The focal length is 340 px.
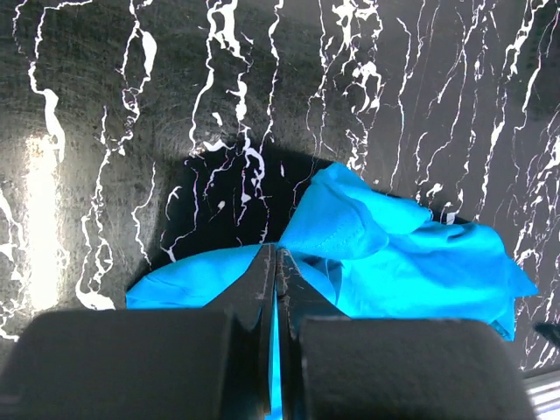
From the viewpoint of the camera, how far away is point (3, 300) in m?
0.24

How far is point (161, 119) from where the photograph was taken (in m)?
0.24

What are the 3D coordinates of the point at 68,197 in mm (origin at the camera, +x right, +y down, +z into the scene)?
(-148, -11, 235)

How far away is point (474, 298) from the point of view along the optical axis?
35.5 centimetres

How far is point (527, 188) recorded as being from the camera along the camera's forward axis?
0.43m

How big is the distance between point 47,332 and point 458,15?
402 mm

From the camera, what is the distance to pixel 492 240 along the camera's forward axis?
1.228ft

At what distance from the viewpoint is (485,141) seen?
381 mm

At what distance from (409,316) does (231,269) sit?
203 mm

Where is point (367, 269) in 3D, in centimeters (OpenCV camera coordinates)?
(8.1, 5.2, 31.8)

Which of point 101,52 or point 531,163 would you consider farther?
point 531,163

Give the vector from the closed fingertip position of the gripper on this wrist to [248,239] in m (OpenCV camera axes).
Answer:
(-0.026, 0.003, 0.149)

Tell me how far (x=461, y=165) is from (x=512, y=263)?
0.13m

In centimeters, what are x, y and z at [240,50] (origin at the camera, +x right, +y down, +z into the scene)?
(-3.1, -12.2, 25.4)

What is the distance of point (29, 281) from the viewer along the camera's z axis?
0.24 m

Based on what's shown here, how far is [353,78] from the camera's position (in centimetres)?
29.7

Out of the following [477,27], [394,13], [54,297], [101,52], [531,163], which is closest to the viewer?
[101,52]

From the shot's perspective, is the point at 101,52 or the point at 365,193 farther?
the point at 365,193

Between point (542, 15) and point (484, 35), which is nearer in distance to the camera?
point (484, 35)

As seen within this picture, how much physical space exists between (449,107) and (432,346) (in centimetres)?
37.3

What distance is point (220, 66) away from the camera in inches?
9.91

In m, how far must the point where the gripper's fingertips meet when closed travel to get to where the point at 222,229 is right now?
0.14

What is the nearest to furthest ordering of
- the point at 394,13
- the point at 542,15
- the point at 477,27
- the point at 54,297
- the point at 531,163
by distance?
the point at 54,297 → the point at 394,13 → the point at 477,27 → the point at 542,15 → the point at 531,163

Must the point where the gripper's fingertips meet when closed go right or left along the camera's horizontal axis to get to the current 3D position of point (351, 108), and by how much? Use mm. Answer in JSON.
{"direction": "right", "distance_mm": 64}

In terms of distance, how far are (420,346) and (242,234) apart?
0.875ft

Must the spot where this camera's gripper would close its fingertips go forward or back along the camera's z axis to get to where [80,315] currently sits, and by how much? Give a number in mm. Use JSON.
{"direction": "back", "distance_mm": 115}

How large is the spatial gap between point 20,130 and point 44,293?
0.377 feet
